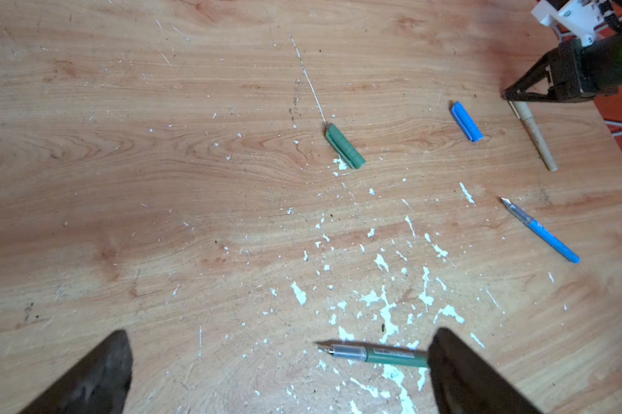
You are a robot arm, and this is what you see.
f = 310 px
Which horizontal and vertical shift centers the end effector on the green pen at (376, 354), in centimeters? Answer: 9.1 centimetres right and 18.2 centimetres down to line up with the green pen at (376, 354).
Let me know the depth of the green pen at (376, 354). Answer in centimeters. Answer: I'd say 28.4 centimetres.
